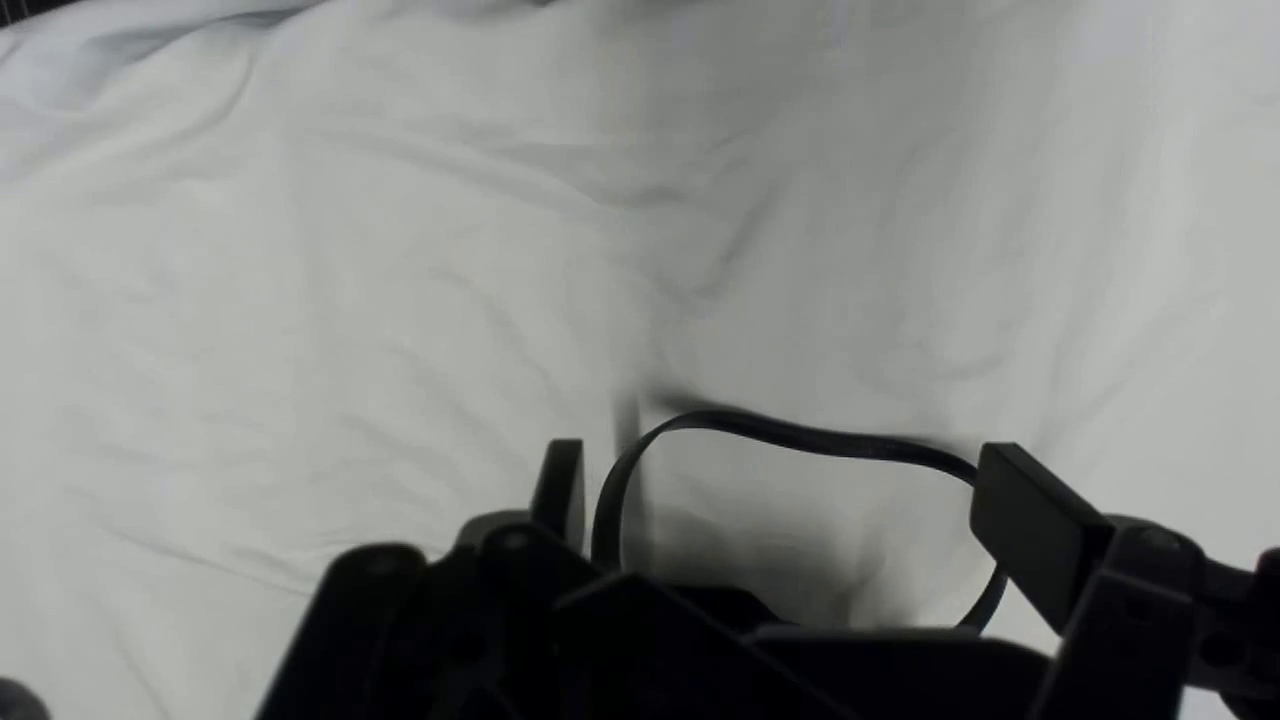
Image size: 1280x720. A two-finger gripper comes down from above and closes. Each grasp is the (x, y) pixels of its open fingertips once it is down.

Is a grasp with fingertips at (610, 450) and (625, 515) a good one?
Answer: Yes

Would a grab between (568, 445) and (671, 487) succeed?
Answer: Yes

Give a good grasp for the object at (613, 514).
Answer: [[594, 453], [649, 504]]

